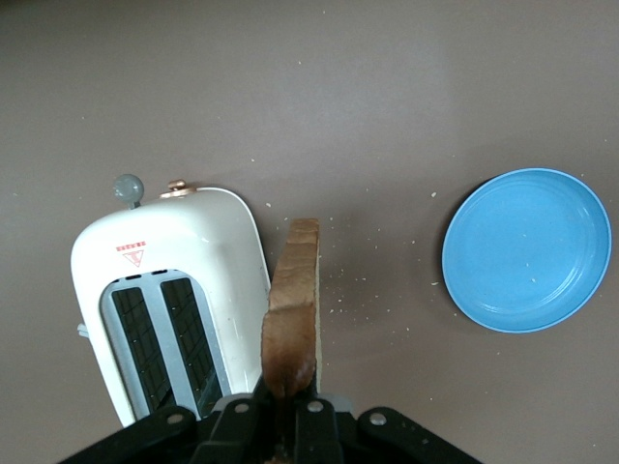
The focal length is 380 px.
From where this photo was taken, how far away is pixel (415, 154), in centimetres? 43.4 centimetres
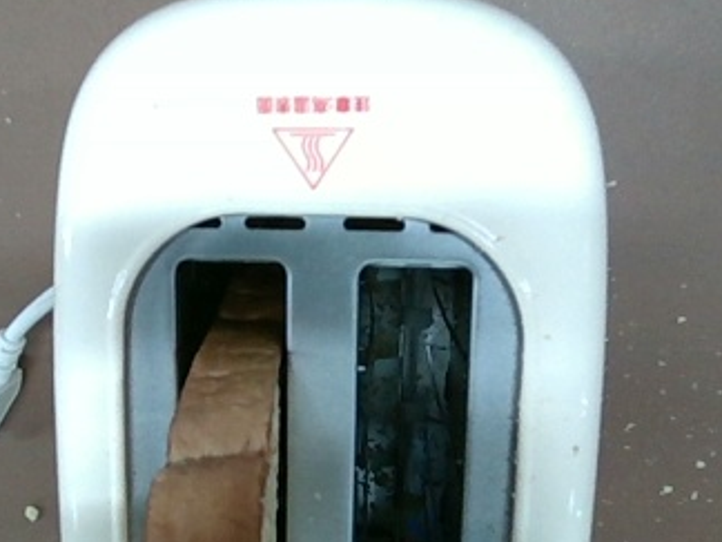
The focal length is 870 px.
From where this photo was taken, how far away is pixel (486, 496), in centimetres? 19.9 centimetres
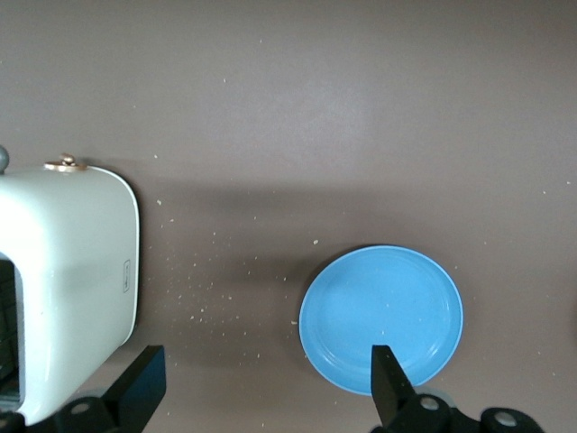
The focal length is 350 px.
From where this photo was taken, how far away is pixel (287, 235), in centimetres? 42.8 centimetres
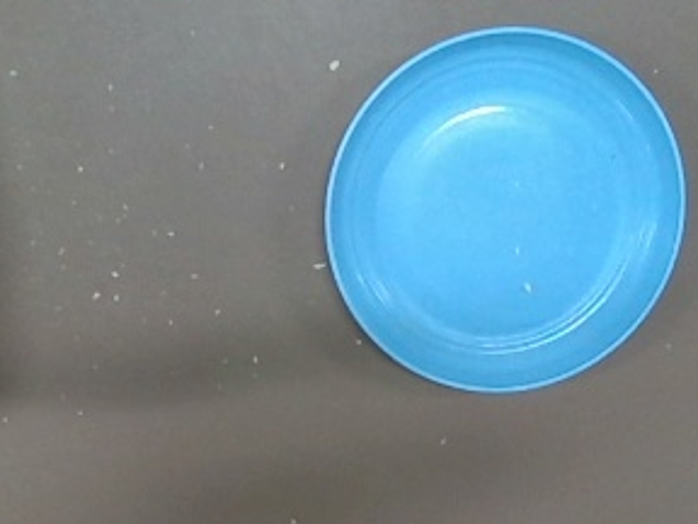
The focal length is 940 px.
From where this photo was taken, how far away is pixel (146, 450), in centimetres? 56.5 centimetres
